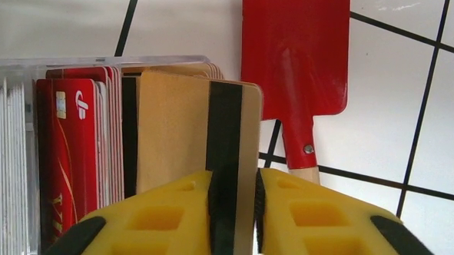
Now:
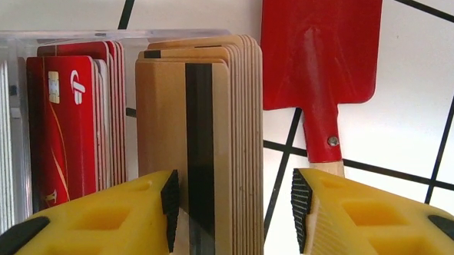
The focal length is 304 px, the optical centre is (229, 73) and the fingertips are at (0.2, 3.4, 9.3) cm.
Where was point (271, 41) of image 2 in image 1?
[251, 60]
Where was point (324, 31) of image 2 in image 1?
[299, 51]
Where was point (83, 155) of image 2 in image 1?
[85, 162]
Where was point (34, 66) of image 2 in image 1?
[44, 87]
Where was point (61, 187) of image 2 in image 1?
[66, 191]
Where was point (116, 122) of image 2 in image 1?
[113, 133]
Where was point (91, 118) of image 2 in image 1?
[92, 130]
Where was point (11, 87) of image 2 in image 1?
[27, 105]
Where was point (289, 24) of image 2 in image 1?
[268, 46]
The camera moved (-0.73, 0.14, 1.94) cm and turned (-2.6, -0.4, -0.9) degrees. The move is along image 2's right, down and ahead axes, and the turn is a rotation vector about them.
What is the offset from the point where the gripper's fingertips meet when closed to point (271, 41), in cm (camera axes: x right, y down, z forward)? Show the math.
In image 1: (251, 60)
Lens distortion: small
Without the rotation = (251, 60) rotated by (2.6, 0.4, 0.9) degrees = (254, 46)
Shift in x = 254 - 271 = -17 px
Pixels from centre = 254 - 229 = 25 px
Depth = (focal length * move right - pixels from centre * move ahead) / shift = (304 * (-0.73) - 25 * 1.94) / (-17) = (-221.92 - 48.5) / (-17) = -270.42 / (-17) = 15.9 cm
Right of the camera = (x - centre x) * depth / focal length = (271 - 229) * 15.9 / 304 = 2.2 cm
Down from the camera = (y - centre y) * depth / focal length = (41 - 73) * 15.9 / 304 = -1.7 cm
From the fingertips = (right, down, depth) - fingertips = (2.2, -1.7, 15.9) - (0.2, 3.4, 9.3) = (2.0, -5.1, 6.6) cm
Between the fingers? no
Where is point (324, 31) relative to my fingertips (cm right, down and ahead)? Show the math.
In image 1: (299, 51)
Lens distortion: small
Without the rotation = (299, 51) rotated by (2.6, 0.4, 0.9) degrees = (302, 38)
Shift in x = 302 - 324 = -22 px
Pixels from centre = 302 - 229 = 73 px
Depth = (focal length * move right - pixels from centre * move ahead) / shift = (304 * (-0.73) - 73 * 1.94) / (-22) = (-221.92 - 141.62) / (-22) = -363.54 / (-22) = 16.5 cm
Right of the camera = (x - centre x) * depth / focal length = (324 - 229) * 16.5 / 304 = 5.2 cm
Down from the camera = (y - centre y) * depth / focal length = (31 - 73) * 16.5 / 304 = -2.3 cm
From the fingertips = (right, down, depth) - fingertips = (5.2, -2.3, 16.5) - (0.2, 3.4, 9.3) = (5.0, -5.7, 7.2) cm
Between the fingers? no
